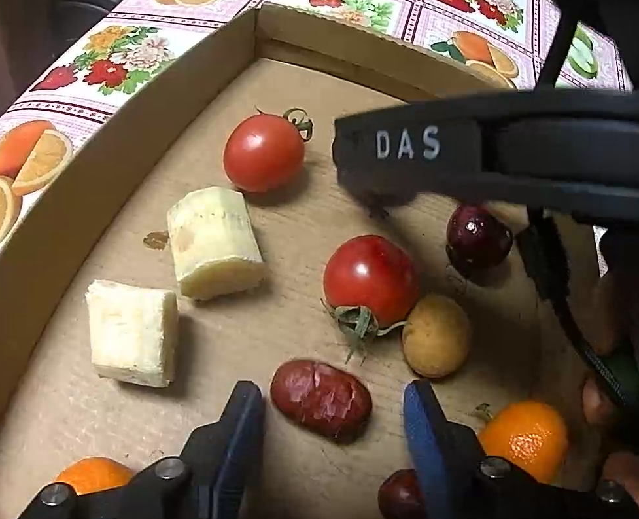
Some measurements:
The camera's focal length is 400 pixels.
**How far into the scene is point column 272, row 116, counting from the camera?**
16.1 cm

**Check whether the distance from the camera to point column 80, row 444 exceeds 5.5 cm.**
yes

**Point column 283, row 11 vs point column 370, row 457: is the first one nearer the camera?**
no

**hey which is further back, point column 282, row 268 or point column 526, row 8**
point column 526, row 8

